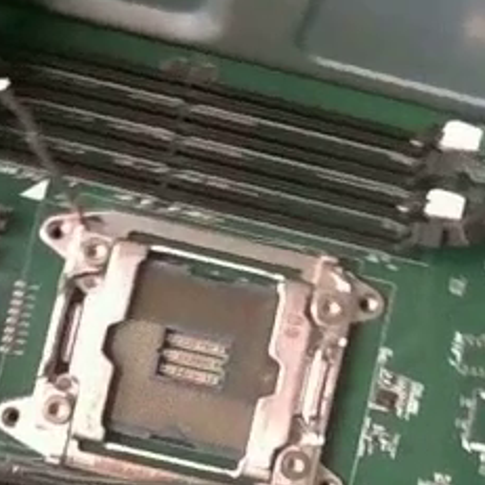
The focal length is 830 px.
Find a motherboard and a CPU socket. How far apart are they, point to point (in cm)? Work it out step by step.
Motherboard: at (97, 330), depth: about 23.7 cm
CPU socket: at (190, 366), depth: about 24.3 cm
Offset in the image plane: about 2.8 cm
Depth offset = 24.3 - 23.7 = 0.6 cm
Straight-line distance = sqrt(offset in the image plane^2 + depth offset^2) = sqrt(2.8^2 + 0.6^2) = 2.9 cm
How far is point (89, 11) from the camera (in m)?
0.249
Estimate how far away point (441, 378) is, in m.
0.247
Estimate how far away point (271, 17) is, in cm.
22.7
